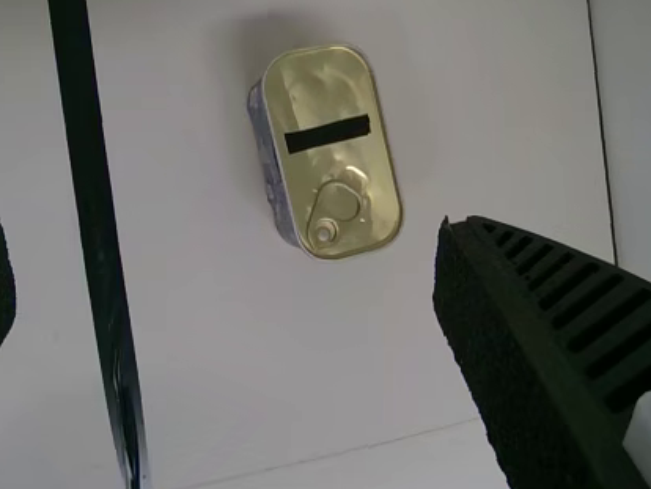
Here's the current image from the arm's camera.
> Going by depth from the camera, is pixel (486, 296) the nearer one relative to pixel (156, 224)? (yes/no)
yes
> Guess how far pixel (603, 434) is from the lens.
69 mm
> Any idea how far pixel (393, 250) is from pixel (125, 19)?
192 mm
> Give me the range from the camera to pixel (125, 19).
300 mm
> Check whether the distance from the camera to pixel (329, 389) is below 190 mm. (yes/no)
no
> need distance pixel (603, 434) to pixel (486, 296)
29 mm
